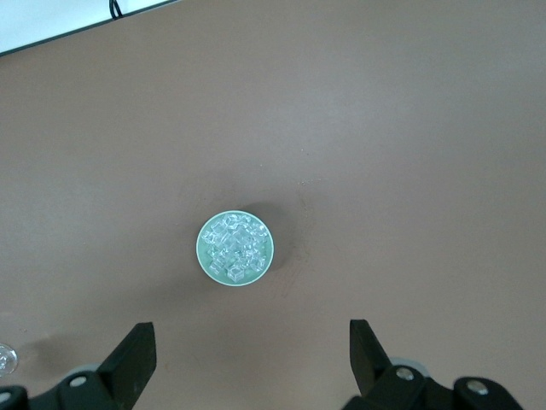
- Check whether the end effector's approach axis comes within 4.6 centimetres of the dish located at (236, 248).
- no
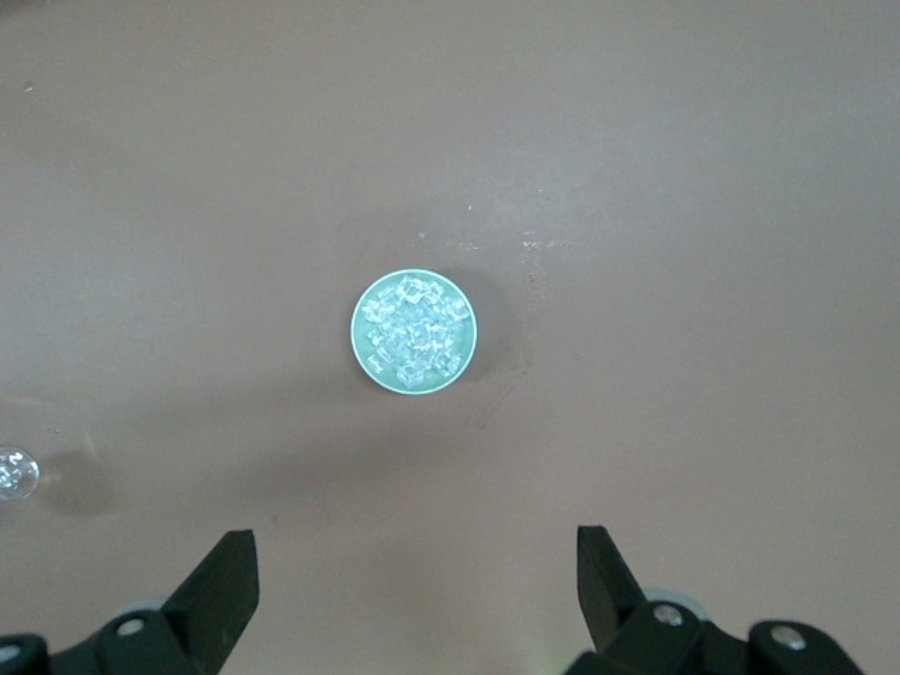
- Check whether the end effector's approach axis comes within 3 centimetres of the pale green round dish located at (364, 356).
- no
